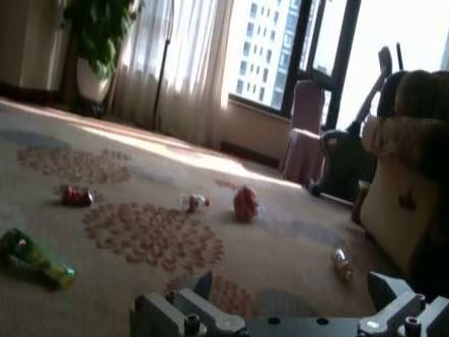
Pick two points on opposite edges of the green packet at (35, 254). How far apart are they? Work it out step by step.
True size: about 24.5 cm
Edge pixels: (2, 236), (74, 277)
Size in pixels = sqrt((74 - 2)^2 + (277 - 236)^2) = 83 px
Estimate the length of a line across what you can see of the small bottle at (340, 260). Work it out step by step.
True size: about 16.5 cm
Edge pixels: (337, 249), (347, 281)
Size in pixels = sqrt((347 - 337)^2 + (281 - 249)^2) = 34 px
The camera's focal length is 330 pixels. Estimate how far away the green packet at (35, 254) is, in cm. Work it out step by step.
Depth = focal length * true size / size in pixels = 330 * 24.5 / 83 = 97.4 cm
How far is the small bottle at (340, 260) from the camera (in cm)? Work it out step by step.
Depth = focal length * true size / size in pixels = 330 * 16.5 / 34 = 160.1 cm
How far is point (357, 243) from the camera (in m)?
2.135
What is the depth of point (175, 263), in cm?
119.7
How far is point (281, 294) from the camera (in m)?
1.217
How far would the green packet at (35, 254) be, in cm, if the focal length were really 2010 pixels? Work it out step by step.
Depth = focal length * true size / size in pixels = 2010 * 24.5 / 83 = 593.3 cm
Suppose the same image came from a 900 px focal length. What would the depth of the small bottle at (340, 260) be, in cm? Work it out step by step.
Depth = focal length * true size / size in pixels = 900 * 16.5 / 34 = 436.8 cm
